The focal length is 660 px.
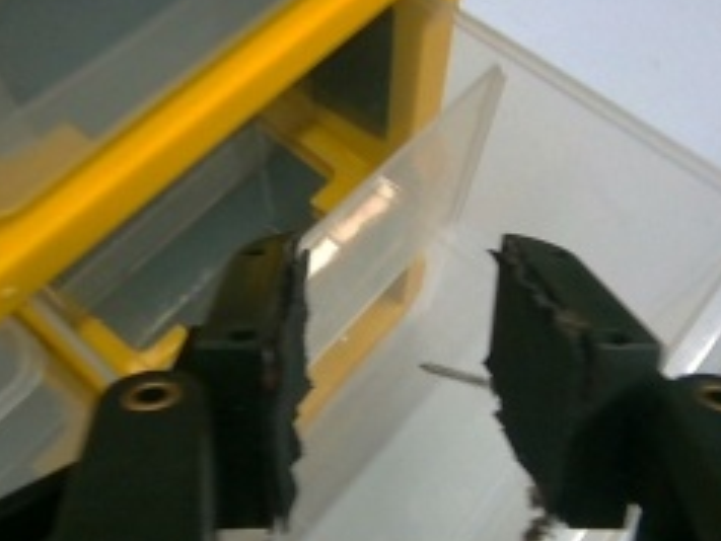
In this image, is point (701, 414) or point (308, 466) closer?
point (701, 414)

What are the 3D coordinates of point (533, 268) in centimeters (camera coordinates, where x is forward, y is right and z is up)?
(9.4, 2.4, 0.0)

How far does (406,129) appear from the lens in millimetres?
214

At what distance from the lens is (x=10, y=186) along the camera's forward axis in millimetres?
110

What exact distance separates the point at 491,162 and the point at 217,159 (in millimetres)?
100

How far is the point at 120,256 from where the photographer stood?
0.22m

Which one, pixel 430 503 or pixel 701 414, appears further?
pixel 430 503

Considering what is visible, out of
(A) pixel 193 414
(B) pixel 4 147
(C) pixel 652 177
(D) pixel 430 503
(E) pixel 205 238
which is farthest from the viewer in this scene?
(D) pixel 430 503

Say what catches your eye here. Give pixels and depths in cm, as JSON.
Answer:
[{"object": "small screw", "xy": [454, 375], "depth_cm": 32.4}, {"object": "open drawer", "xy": [664, 208], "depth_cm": 15.9}]

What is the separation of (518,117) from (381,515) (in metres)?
0.20

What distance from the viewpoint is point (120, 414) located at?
6.9 cm

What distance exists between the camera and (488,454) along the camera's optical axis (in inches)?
12.09

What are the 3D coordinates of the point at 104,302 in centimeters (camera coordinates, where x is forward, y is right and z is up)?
(21.4, -8.4, -1.0)

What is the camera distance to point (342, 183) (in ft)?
0.77

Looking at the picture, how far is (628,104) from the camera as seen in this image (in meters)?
0.41

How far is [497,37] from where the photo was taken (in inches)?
6.39

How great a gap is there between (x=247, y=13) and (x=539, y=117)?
0.08 m

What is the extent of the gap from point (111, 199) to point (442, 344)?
23.2cm
